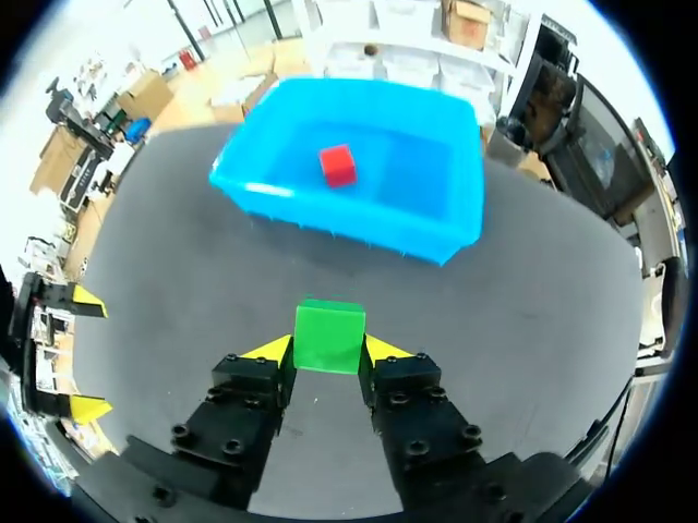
Need the camera-distance difference: pixel (392,132) minus pixel (454,128). Measure in centimeters. Number only.

4.0

The green cube @ (328,336) vs the red cube @ (338,166): is the first one nearer the camera? Reply YES or NO.

YES

Depth of pixel (429,344) from the viewer? Measure in centimeters. Number only.

17.4

Now determine: pixel (252,121) or pixel (180,147), which is farther from the camera?

pixel (180,147)

How far does pixel (516,291) lie from the point of view of this shot? Measure in centimeters. Number only.

17.3

Let me check the distance from the green cube @ (328,336) to the red cube @ (338,166). Measure in centimeters. Number only.

16.0

How far away does pixel (436,246) sit from the point where this was shot? Measure in centimeters. Number only.

16.4

Between pixel (180,147) and pixel (392,132), what's the distance? Measure in centimeters. Number only.

36.2

